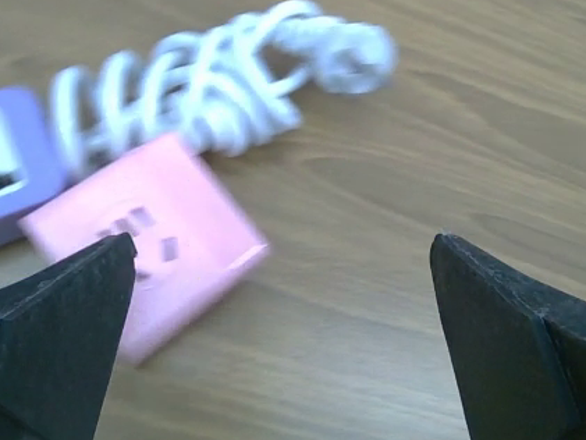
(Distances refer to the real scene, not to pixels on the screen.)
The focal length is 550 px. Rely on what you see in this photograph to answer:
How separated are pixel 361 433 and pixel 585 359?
184 millimetres

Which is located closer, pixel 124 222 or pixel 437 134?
pixel 124 222

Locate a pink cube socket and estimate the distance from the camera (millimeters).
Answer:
(155, 249), 181 millimeters

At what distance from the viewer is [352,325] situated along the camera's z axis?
253 mm

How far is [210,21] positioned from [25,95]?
0.11 m

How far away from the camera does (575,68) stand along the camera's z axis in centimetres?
33.6

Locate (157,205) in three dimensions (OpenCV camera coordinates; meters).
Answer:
(-0.046, -0.005, 0.186)

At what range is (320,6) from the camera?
298mm

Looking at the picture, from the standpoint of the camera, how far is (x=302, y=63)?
0.26 meters

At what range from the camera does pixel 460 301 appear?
128mm

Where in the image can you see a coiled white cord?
(231, 82)

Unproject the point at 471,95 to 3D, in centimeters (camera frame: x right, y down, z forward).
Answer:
(10.3, -7.2, 30.8)

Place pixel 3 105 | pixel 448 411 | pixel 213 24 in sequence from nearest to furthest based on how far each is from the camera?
pixel 3 105 < pixel 448 411 < pixel 213 24

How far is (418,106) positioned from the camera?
0.30 meters

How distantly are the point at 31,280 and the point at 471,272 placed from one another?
9.3cm

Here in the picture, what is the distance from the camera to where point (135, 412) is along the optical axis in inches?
8.68

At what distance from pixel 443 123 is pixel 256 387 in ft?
0.56

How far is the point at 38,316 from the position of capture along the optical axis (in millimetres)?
100

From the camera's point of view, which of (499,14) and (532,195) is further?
(499,14)
